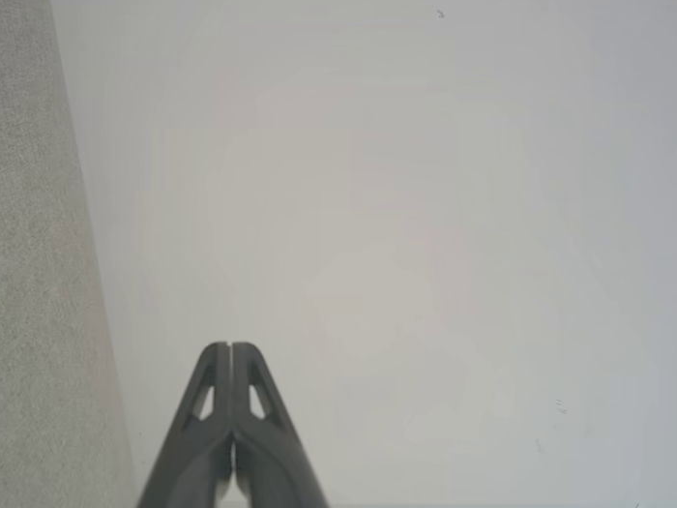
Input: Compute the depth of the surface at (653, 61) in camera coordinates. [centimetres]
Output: roughly 60.9 cm
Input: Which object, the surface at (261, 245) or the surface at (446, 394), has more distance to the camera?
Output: the surface at (446, 394)
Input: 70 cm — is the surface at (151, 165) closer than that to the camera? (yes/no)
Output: yes
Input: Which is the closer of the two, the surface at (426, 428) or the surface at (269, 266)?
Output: the surface at (269, 266)
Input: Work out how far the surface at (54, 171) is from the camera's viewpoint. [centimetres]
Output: roughly 31.7 cm
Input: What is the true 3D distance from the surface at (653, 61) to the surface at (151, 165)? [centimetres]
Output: roughly 57.5 cm
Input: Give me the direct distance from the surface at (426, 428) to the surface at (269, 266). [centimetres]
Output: roughly 37.0 cm
